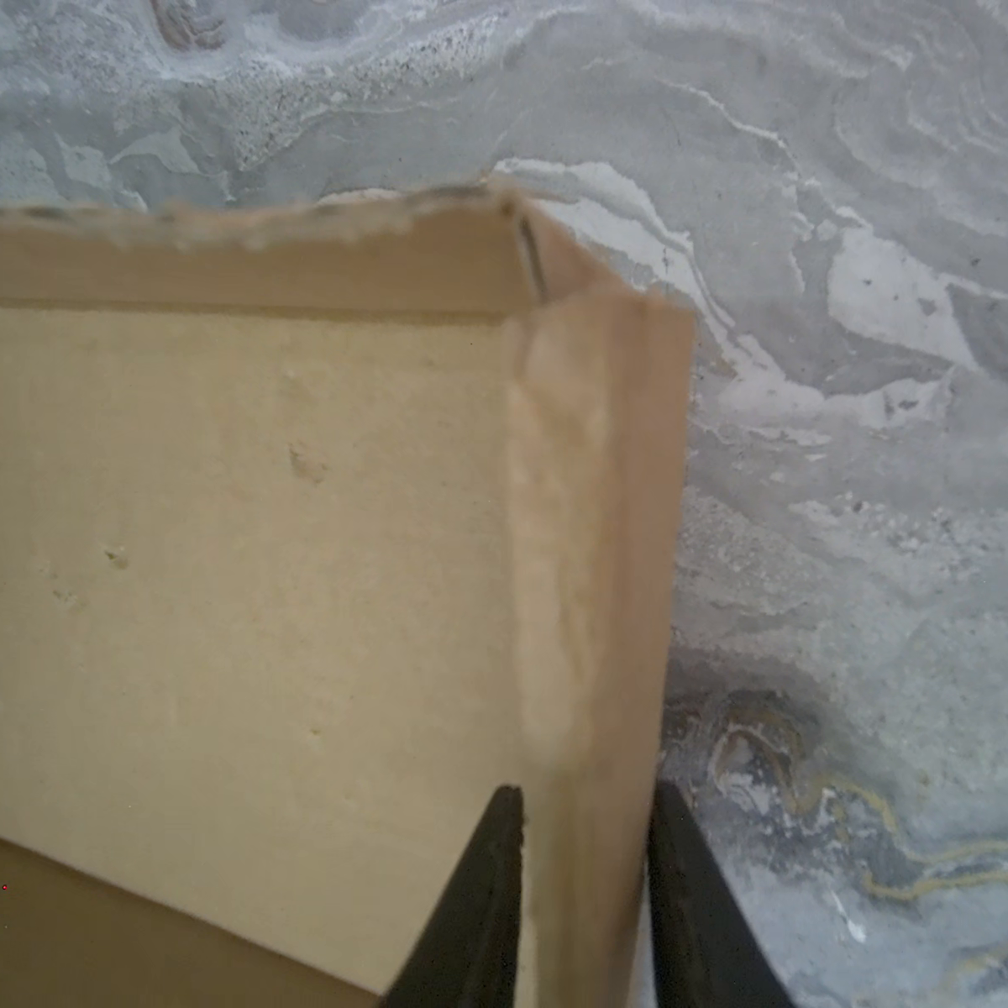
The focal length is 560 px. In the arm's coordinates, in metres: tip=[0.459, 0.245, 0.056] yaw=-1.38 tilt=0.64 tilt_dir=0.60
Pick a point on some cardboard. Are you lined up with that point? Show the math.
Cardboard: pixel (210, 627)
Spot straight below the gripper: (623, 741)
Error right in the picture ≈ -0.099 m
Error up in the picture ≈ 0.024 m
Picture right, in the arm's axes = (cos(yaw), sin(yaw)) = (cos(-1.38), sin(-1.38)) = (0.190, -0.982)
Picture up, in the arm's axes = (-sin(yaw), cos(yaw)) = (0.982, 0.190)
Move = error right · picture right + error up · picture up = -0.099 · (0.190, -0.982) + 0.024 · (0.982, 0.190) = (0.005, 0.102) m
Target = tip + move = (0.459, 0.245) + (0.005, 0.102) = (0.464, 0.347) m
Distance to move = √(0.005² + 0.102²) = 0.102 m
Lined up (within 0.02 m)? 0.102 ≥ 0.02, so no
